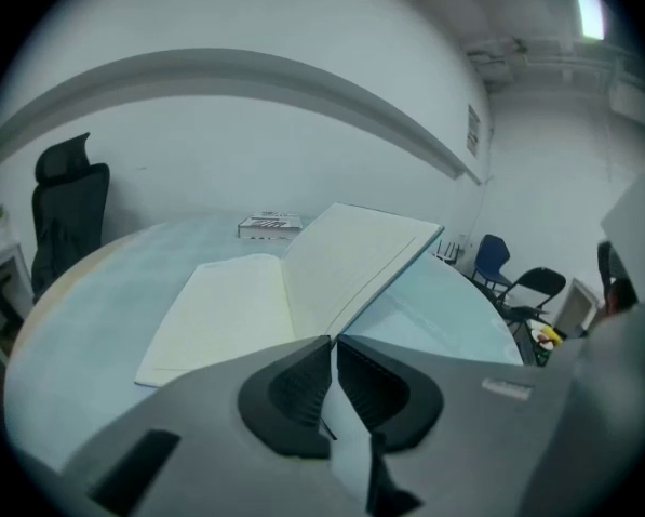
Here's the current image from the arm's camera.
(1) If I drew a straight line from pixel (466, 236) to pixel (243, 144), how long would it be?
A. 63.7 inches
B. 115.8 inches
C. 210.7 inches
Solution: B. 115.8 inches
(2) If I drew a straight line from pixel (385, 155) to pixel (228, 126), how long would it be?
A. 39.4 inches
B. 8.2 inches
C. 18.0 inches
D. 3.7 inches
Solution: A. 39.4 inches
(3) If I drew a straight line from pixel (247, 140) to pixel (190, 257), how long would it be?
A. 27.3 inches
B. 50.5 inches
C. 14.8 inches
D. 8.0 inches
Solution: A. 27.3 inches
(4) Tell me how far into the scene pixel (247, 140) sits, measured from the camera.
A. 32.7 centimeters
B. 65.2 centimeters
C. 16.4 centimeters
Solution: B. 65.2 centimeters
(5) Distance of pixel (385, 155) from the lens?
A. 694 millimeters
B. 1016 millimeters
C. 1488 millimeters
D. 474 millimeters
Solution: B. 1016 millimeters
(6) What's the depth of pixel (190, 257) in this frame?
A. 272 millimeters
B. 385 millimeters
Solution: A. 272 millimeters
